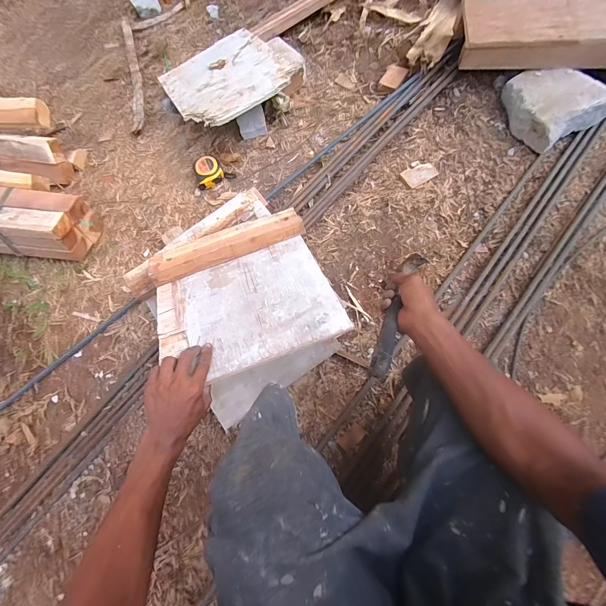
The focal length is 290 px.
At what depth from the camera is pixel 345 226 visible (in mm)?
759

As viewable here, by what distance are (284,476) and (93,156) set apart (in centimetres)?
102.3

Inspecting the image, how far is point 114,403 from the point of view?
25.23 inches

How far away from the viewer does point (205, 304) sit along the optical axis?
0.519 meters

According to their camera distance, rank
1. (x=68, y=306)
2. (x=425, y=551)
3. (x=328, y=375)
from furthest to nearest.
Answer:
(x=68, y=306), (x=328, y=375), (x=425, y=551)

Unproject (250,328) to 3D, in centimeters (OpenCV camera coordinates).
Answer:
(-8.5, 4.1, 47.0)

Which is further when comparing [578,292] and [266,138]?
[266,138]

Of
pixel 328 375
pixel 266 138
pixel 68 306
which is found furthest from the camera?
pixel 266 138

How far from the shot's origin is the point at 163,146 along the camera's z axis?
0.850 m

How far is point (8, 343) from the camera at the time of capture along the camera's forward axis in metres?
0.726

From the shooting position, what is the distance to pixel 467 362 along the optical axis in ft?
1.229

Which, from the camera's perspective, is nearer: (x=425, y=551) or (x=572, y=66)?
(x=425, y=551)

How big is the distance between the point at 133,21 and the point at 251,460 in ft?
4.501

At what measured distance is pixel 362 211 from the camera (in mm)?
763

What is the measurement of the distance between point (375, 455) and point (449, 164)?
750 millimetres

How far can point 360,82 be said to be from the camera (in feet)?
2.844

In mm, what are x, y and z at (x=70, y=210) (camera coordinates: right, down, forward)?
(-536, -213, 677)

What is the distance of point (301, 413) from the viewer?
636mm

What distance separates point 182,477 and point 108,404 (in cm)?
22.7

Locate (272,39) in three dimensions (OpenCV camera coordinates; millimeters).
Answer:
(-86, -748, 835)

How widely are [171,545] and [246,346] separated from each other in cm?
45.6

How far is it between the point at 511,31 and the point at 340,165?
505mm

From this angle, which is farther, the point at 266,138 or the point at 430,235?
the point at 266,138
